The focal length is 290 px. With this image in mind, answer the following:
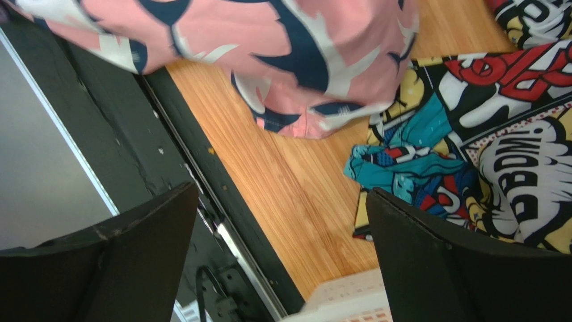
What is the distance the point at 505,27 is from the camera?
0.259 metres

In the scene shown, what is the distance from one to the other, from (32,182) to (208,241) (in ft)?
0.832

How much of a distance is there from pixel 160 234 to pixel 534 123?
282 mm

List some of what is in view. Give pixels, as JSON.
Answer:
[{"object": "shorts", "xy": [268, 40]}]

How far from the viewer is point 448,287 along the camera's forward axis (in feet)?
0.245

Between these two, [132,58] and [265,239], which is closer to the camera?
[132,58]

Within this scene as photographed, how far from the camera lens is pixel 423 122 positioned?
0.975 feet

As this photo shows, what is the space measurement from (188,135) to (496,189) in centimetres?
31.6

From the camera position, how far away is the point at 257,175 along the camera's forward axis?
1.116 feet

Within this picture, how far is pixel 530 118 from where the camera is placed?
0.829 feet

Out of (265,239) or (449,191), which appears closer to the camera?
(449,191)

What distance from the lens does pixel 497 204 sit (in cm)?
19.7

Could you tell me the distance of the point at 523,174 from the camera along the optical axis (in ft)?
0.621

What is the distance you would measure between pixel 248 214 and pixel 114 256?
28.4 cm

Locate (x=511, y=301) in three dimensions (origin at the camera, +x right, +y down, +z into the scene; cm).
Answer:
(4.6, 2.8, 5.7)

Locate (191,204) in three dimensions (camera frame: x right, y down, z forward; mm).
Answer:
(-45, 22, 143)

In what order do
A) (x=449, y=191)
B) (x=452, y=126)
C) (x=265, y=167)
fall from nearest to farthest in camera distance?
1. (x=449, y=191)
2. (x=452, y=126)
3. (x=265, y=167)

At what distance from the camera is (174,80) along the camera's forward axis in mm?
335
